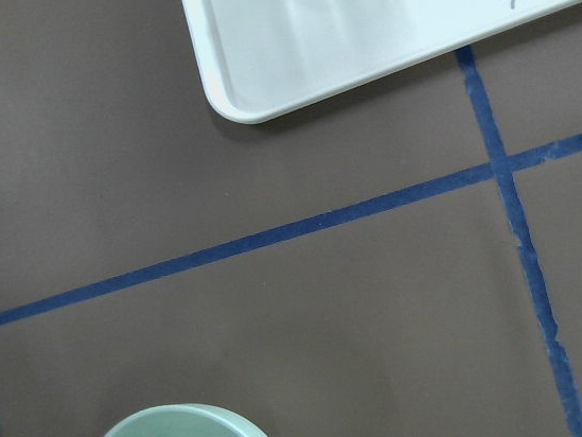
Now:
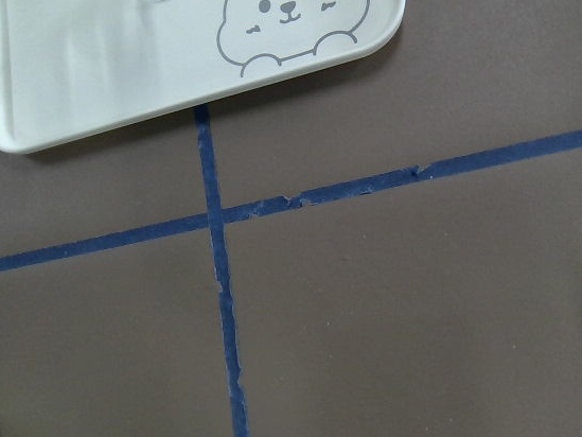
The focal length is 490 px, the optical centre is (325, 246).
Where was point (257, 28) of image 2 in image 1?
out of view
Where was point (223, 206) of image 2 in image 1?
[508, 153]
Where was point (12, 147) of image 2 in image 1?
[244, 117]
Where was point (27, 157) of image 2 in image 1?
[256, 128]
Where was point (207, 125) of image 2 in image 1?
[474, 68]
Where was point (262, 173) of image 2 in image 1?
[552, 112]
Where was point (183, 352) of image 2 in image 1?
[484, 315]
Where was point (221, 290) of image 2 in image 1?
[519, 243]
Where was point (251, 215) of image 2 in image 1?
[545, 159]
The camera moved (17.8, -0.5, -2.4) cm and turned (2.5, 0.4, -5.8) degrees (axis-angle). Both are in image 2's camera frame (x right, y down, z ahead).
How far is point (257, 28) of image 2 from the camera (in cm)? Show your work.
Same point in image 1: out of view, so can't triangulate
Estimated depth ≈ 32.4 cm
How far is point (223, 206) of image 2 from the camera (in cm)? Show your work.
Same point in image 1: (508, 153)
Lens distortion: small
With the camera's turn undone = (508, 153) rotated by (-2.5, -0.4, 5.8) degrees = (510, 194)
Parallax in x = 510 - 223 = 287 px
Pixels from centre = 510 - 325 = 185 px
Depth = (focal length × move right - pixels from centre × move ahead) / parallax = (490 × 17.8 - 185 × (-2.4)) / 287 = (8722 - (-444)) / 287 = 9166 / 287 = 31.9 cm
